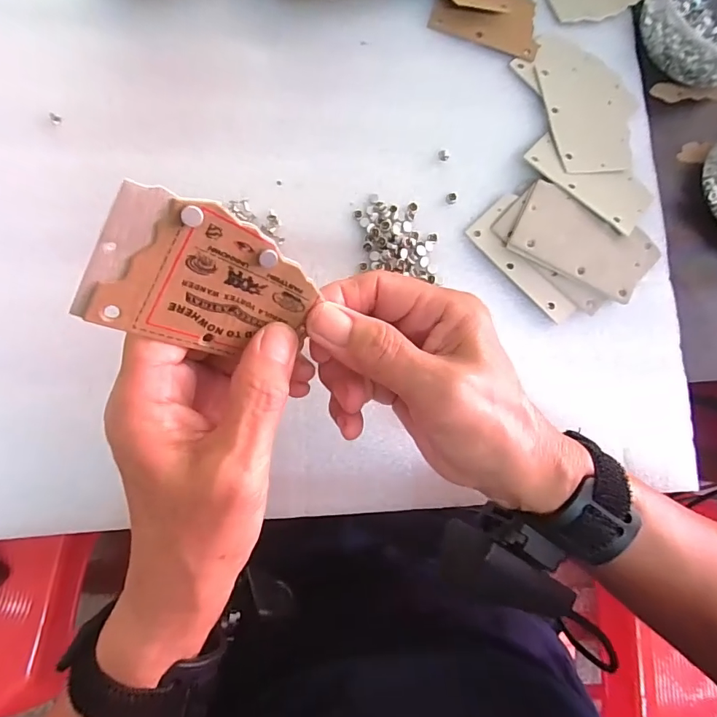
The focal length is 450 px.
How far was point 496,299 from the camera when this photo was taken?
0.962 ft

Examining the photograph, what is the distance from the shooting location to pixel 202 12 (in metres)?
0.308

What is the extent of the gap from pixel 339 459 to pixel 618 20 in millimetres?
380

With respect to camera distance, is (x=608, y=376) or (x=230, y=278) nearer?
(x=230, y=278)

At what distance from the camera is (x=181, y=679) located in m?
0.191

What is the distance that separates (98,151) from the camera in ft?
0.932

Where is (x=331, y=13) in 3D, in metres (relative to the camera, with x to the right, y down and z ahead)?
(-0.019, -0.241, 0.316)

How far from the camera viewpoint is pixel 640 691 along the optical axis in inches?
21.26

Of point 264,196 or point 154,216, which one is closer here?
point 154,216

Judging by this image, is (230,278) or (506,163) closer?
(230,278)

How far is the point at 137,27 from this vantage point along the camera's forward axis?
300mm

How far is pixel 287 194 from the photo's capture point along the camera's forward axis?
11.49 inches

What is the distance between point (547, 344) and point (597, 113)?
0.169 metres

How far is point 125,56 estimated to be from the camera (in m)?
0.296

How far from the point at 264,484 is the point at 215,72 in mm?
284

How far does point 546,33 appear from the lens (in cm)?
32.6

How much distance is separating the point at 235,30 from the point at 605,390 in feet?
1.143

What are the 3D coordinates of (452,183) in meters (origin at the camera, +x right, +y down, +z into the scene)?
(0.063, -0.116, 0.300)

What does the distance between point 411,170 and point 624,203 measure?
0.468ft

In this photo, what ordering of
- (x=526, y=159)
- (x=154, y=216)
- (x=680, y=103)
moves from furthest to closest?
(x=680, y=103)
(x=526, y=159)
(x=154, y=216)

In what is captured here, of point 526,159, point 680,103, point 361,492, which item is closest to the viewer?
point 361,492

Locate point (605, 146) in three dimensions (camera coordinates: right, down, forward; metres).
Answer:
(0.169, -0.145, 0.309)

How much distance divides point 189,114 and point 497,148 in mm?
207
